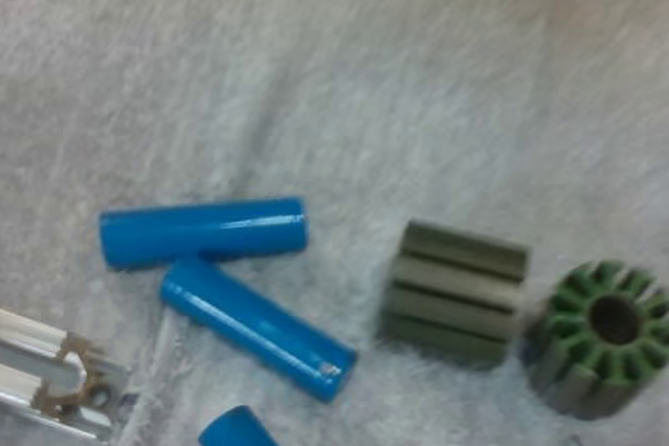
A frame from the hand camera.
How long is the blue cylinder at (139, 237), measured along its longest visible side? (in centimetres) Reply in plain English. Taking its longest dimension, the blue cylinder at (139, 237) measures about 6.4 cm.
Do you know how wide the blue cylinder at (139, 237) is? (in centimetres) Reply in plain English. Measured across, the blue cylinder at (139, 237) comes to 1.7 cm.
